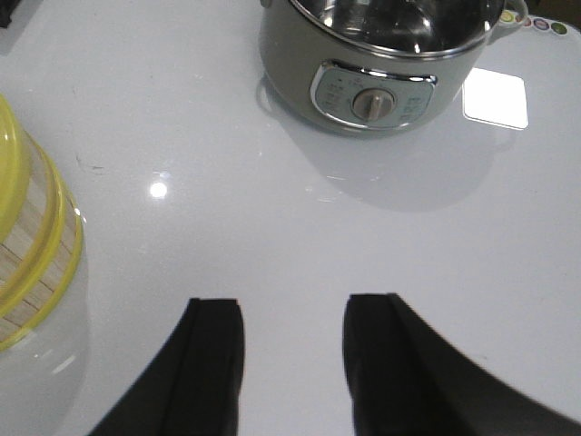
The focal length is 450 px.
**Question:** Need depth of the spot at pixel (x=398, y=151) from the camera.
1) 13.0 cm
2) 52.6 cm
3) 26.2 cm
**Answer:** 2)

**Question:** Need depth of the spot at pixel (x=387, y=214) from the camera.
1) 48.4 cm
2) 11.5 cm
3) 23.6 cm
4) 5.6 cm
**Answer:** 1)

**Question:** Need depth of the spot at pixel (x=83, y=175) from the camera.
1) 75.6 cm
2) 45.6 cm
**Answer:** 2)

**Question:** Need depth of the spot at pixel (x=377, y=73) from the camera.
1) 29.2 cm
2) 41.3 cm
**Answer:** 2)

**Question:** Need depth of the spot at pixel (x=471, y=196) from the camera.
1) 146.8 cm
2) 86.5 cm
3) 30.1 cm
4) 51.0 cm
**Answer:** 4)

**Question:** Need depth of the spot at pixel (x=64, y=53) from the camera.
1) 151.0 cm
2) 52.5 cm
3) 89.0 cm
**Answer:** 2)

